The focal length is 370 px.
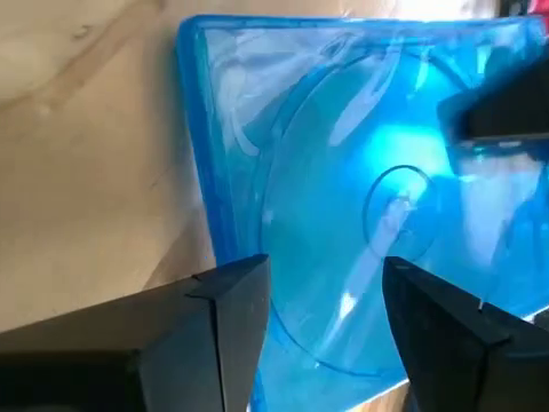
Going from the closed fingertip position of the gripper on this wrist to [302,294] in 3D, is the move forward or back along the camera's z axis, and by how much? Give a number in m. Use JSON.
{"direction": "forward", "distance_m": 0.025}

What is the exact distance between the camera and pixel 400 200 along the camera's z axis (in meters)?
0.154

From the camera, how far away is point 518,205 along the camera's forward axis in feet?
0.585

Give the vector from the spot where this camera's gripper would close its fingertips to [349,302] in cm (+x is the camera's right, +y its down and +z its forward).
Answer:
(1.3, 1.9, 3.4)

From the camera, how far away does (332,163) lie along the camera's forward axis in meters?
0.138

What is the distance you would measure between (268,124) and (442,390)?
0.091 m

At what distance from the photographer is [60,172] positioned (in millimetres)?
85

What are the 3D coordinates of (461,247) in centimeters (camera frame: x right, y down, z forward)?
(8.6, 1.9, 16.6)

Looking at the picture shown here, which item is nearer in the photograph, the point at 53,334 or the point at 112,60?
the point at 53,334

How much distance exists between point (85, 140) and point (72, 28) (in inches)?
0.95

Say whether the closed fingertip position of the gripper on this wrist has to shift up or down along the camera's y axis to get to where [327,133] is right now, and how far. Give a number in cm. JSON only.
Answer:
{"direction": "up", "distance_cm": 4.6}

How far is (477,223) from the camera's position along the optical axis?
16.9 cm

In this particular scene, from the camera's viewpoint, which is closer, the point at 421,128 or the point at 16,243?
the point at 16,243

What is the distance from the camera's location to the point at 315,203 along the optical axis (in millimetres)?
135

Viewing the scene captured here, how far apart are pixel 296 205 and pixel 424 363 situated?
0.068 m

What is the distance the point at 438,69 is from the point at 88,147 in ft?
0.458

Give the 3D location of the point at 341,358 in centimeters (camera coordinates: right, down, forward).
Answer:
(2.6, 5.9, 14.0)

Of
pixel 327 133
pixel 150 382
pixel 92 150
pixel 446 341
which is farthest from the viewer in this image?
pixel 327 133

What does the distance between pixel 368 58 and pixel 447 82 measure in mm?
43

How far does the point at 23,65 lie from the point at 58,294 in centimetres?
5.0

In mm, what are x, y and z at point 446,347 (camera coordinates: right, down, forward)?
(33, 27, 68)

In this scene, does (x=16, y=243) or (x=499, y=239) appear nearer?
(x=16, y=243)

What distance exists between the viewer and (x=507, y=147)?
173 mm

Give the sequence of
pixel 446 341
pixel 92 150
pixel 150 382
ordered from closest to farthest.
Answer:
pixel 150 382 → pixel 446 341 → pixel 92 150

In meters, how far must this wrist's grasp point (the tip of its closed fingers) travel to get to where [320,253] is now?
0.028

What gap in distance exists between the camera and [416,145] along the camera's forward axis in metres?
0.156

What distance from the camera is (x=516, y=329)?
0.061 meters
